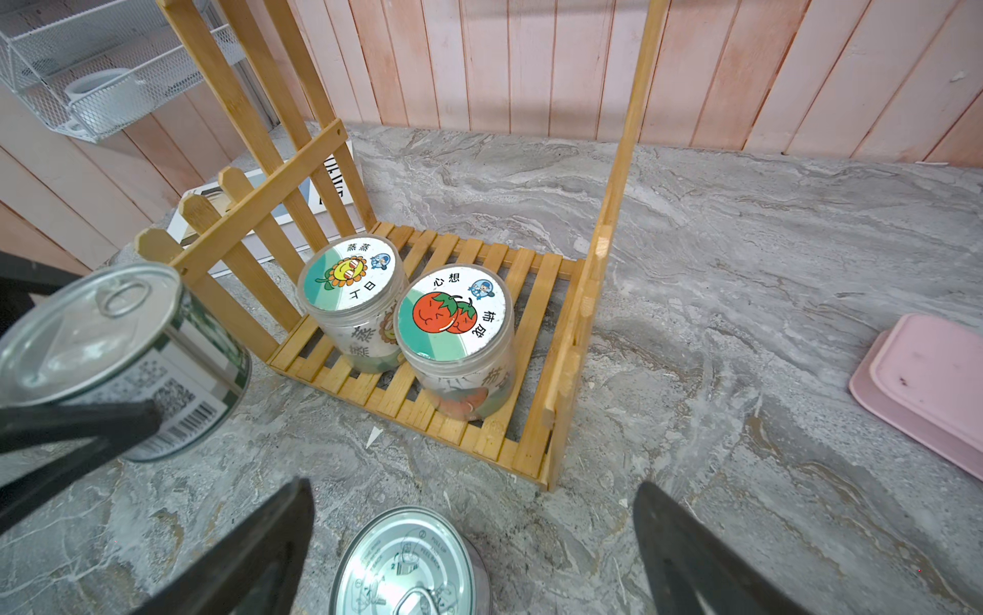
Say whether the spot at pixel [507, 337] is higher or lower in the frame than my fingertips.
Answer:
Higher
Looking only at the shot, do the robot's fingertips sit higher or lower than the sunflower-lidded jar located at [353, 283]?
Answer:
Lower
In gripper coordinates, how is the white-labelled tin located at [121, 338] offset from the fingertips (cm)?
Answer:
15.8 left; 0.6 up; 6.7 forward
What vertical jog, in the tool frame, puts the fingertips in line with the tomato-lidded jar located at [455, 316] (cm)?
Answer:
2.5 down
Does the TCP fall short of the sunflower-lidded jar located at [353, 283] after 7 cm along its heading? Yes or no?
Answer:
Yes
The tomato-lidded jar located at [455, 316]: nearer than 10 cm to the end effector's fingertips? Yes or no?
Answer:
No
